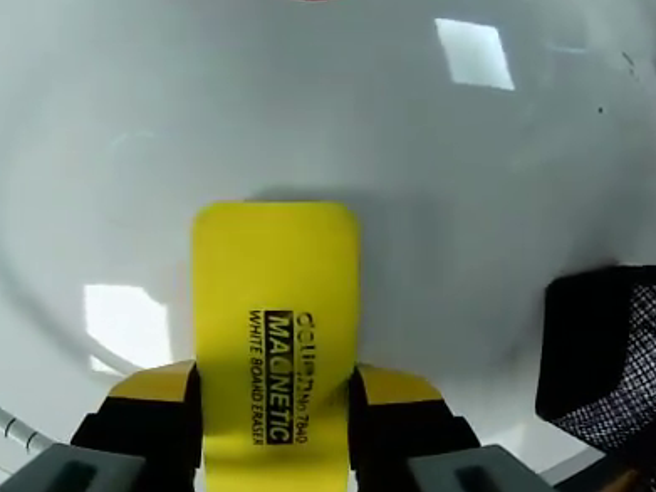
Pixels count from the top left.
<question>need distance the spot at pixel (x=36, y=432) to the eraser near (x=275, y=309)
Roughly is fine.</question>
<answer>about 15 centimeters</answer>
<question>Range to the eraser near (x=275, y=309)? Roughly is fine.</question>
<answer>about 9 centimeters</answer>
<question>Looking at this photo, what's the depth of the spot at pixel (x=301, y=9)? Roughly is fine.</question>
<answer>about 13 centimeters</answer>
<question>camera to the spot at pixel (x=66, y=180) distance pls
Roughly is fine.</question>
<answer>about 12 centimeters</answer>
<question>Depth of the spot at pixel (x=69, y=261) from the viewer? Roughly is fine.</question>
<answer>about 12 centimeters</answer>
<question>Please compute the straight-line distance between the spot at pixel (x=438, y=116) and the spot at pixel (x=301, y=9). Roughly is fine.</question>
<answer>about 8 centimeters</answer>
